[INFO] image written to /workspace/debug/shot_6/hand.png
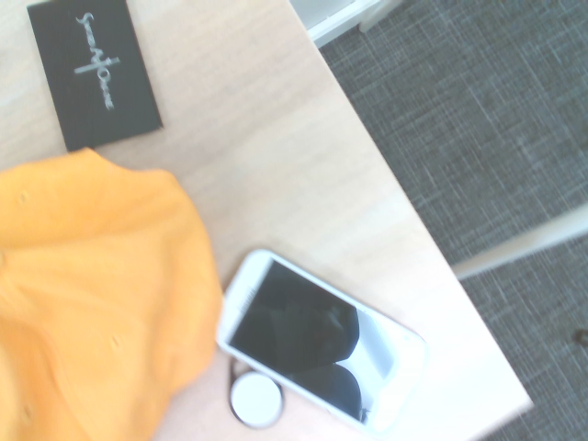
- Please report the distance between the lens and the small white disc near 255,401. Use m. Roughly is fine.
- 0.35m
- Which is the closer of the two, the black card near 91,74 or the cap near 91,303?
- The cap
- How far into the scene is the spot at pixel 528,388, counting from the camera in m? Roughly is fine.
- 1.06m
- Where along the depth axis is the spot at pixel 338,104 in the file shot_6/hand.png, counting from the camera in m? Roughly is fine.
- 0.36m
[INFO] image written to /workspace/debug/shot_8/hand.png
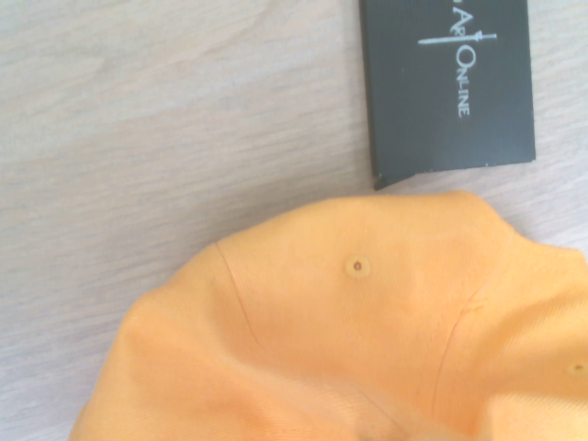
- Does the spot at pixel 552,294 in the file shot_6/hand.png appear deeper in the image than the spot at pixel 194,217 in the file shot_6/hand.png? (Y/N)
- Y
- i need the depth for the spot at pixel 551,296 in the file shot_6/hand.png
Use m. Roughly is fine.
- 1.07m
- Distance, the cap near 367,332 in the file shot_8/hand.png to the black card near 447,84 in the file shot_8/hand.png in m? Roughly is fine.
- 0.09m
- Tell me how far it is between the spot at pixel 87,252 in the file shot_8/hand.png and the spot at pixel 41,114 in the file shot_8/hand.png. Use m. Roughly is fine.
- 0.05m
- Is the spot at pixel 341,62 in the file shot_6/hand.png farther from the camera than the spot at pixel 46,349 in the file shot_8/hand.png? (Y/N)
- Y
